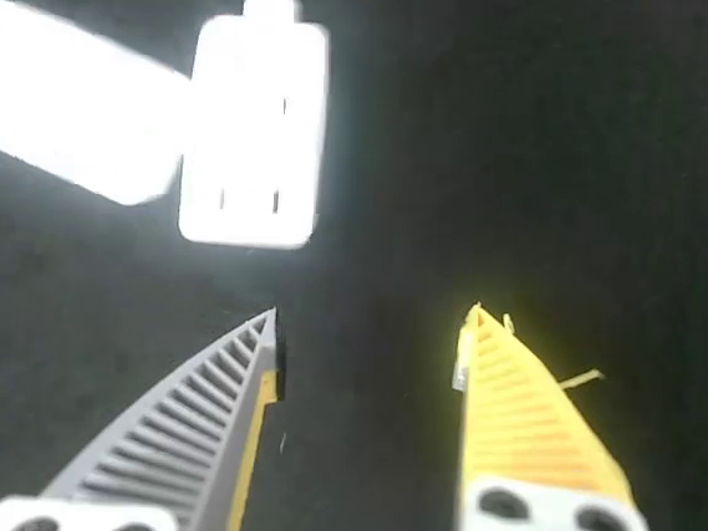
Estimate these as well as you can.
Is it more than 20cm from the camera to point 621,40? no
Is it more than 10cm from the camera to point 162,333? yes
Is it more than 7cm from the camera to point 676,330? yes
